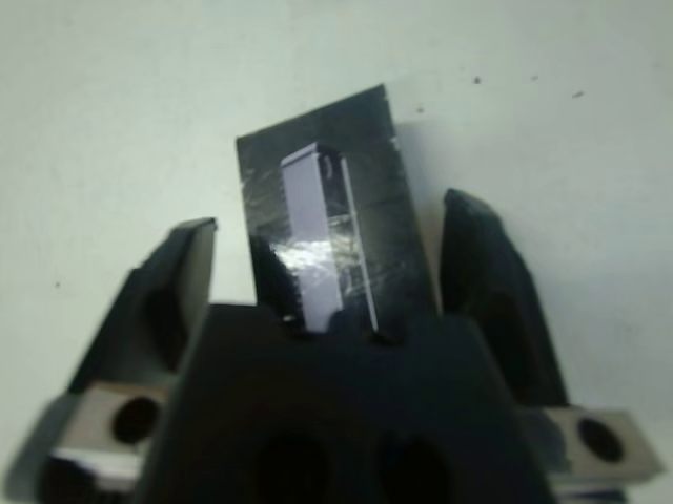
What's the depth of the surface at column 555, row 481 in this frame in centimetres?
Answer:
~4.4 cm.
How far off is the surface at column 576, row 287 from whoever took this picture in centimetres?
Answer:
~9.6 cm.
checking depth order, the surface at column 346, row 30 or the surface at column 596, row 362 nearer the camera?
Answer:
The surface at column 596, row 362.
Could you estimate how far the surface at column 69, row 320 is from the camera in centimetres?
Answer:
~17.1 cm.
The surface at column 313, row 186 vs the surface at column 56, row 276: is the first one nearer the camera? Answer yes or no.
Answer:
Yes.
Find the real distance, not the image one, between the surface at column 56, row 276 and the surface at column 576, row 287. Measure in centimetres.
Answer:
~24.3 cm.
